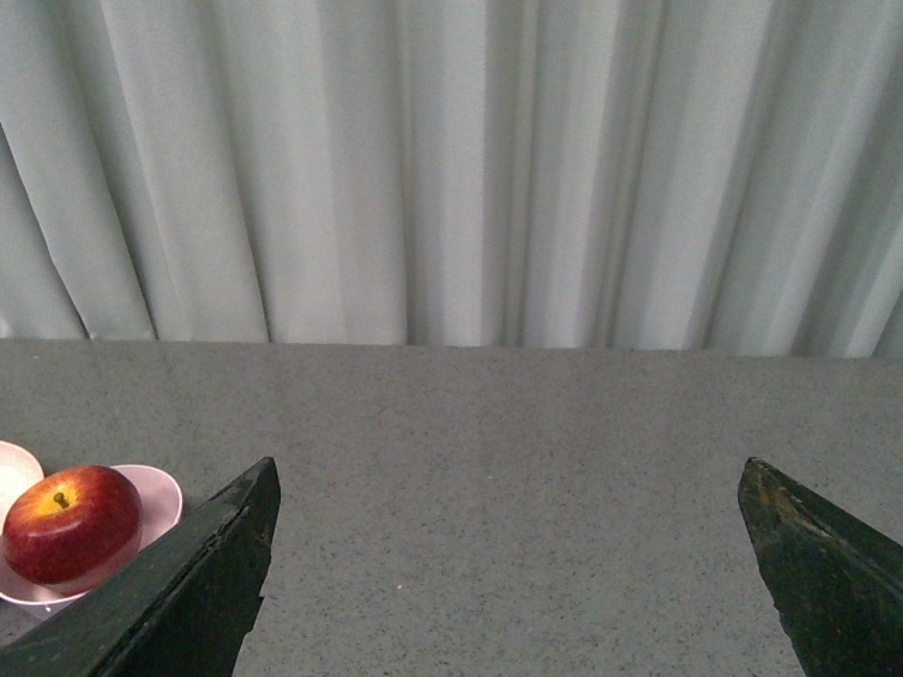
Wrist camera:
(1) What's the approach-axis offset to the apple from the fingertips?
Solution: approximately 17.5 cm
(2) Find the gripper displacement, left-right and up-down in the camera view, that aligns it with the bowl at <161, 494>.
Solution: left: 23.5 cm; down: 24.9 cm
(3) sideways and vertical correction to aim the gripper at the apple?
Solution: left: 25.3 cm; down: 21.3 cm
(4) how far ahead along the gripper direction is the bowl at <161, 494>
Solution: approximately 24.2 cm
